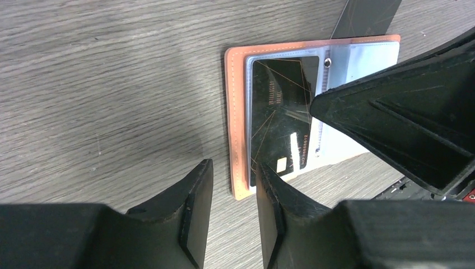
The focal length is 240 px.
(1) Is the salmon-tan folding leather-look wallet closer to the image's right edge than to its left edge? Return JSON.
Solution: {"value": "yes"}
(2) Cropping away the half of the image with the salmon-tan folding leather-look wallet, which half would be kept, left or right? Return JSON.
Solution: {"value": "left"}
